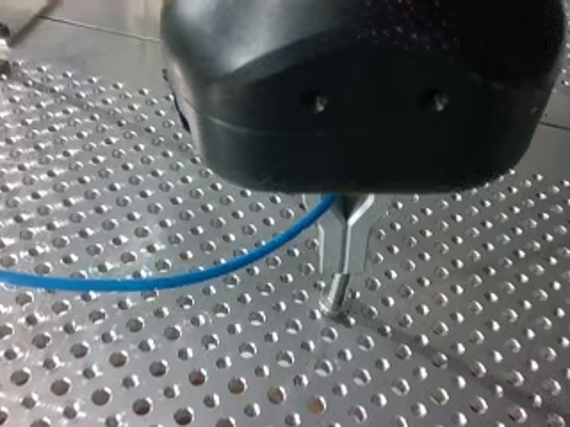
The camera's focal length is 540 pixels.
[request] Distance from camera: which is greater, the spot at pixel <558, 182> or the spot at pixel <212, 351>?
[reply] spot at pixel <558, 182>
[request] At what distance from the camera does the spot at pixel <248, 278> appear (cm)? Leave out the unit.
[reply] 31.4
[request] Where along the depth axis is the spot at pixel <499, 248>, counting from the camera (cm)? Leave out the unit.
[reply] 34.8
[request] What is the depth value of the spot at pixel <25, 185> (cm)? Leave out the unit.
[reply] 34.6
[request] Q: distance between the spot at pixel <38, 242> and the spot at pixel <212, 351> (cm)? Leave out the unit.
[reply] 12.4
